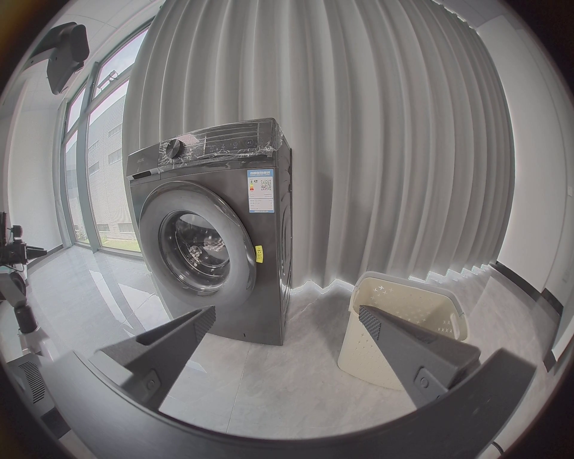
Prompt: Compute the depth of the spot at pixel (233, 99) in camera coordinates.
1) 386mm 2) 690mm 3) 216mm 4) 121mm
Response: 2) 690mm

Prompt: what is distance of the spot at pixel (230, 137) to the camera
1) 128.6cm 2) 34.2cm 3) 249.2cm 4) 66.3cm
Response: 2) 34.2cm

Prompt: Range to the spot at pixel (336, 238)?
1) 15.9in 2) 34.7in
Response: 2) 34.7in

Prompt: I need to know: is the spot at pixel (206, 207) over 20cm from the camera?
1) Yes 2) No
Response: 1) Yes

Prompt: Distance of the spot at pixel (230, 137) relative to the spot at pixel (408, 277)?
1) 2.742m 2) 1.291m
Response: 2) 1.291m

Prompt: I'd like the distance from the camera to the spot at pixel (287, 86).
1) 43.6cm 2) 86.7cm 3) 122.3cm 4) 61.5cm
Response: 4) 61.5cm

